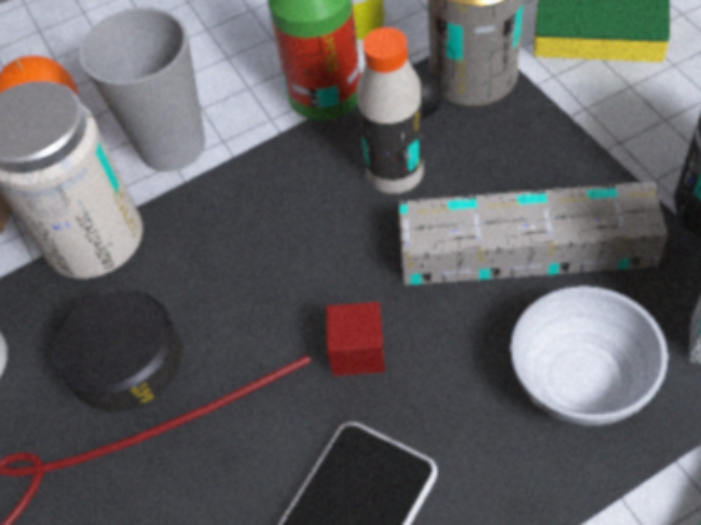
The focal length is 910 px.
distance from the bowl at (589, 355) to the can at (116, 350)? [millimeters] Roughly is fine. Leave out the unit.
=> 325
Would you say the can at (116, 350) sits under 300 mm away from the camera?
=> no
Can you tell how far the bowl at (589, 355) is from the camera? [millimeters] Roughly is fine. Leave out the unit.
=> 619
